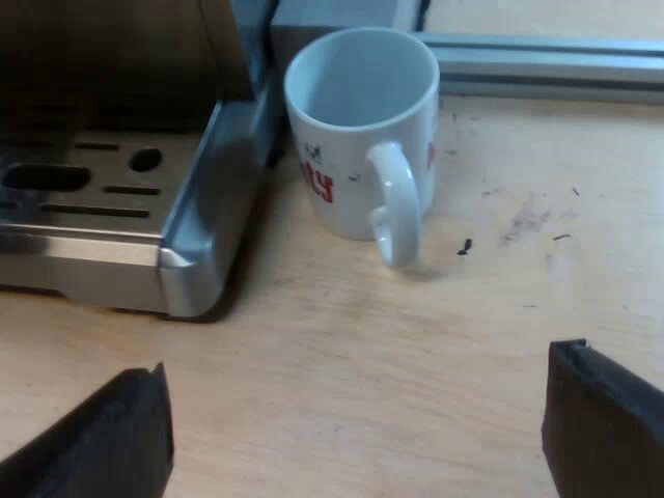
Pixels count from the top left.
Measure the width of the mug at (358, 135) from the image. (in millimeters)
Approx. 78 millimeters

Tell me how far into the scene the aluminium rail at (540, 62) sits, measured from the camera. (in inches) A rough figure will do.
Approx. 17 inches

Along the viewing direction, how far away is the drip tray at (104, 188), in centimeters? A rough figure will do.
Approx. 36 centimeters

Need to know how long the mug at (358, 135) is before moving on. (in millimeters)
Approx. 122 millimeters

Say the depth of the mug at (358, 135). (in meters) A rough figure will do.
Approx. 0.32 meters

